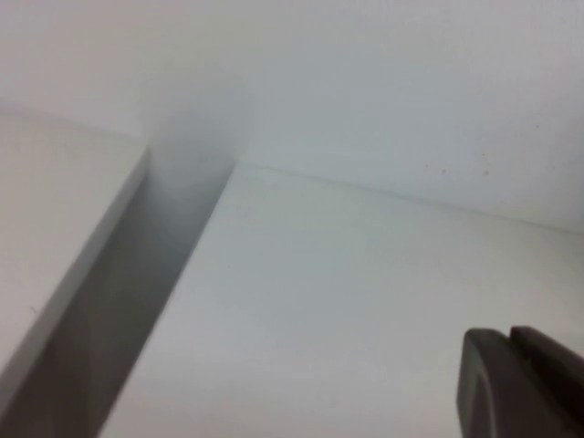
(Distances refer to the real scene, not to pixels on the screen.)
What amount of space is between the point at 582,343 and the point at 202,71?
417 millimetres

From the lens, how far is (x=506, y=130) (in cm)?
56.4

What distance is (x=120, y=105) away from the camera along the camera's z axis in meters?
0.569

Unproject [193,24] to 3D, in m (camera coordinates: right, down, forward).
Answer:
(-0.090, -0.193, 0.528)

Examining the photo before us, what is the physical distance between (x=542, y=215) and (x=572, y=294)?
0.134 m

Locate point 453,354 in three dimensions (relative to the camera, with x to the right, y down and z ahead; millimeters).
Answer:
(118, 92, 397)

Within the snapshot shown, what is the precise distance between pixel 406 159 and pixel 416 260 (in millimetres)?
134

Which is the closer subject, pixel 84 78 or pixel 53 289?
pixel 53 289

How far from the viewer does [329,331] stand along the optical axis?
39.1 cm

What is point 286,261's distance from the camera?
1.497ft

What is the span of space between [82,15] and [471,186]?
1.403ft

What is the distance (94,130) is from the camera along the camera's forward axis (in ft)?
1.922

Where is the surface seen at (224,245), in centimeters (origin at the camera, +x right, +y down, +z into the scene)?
(-5.3, 1.6, 45.9)

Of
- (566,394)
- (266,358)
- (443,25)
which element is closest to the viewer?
(566,394)

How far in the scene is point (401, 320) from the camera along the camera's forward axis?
1.373ft

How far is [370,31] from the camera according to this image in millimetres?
522

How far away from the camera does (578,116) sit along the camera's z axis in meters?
0.553

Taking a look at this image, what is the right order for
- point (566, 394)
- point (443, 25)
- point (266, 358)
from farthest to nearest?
point (443, 25) > point (266, 358) > point (566, 394)

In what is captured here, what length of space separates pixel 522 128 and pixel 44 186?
46.0cm

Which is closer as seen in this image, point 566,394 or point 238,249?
point 566,394

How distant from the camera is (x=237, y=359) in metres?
0.352

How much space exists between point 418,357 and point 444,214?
0.237 m
